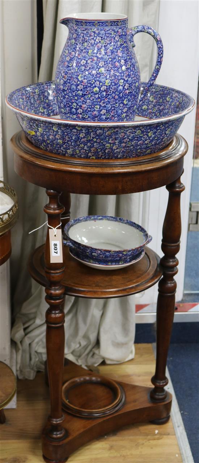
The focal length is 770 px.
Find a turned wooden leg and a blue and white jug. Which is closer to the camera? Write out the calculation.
Turned wooden leg: at (167, 288), depth ≈ 194.3 cm
Blue and white jug: at (100, 68), depth ≈ 160.6 cm
Comparison: 160.6 < 194.3
Answer: blue and white jug
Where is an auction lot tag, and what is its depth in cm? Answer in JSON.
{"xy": [55, 246], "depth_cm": 170.0}
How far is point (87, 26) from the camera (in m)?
1.61
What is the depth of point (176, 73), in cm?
211.8
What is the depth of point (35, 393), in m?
2.18
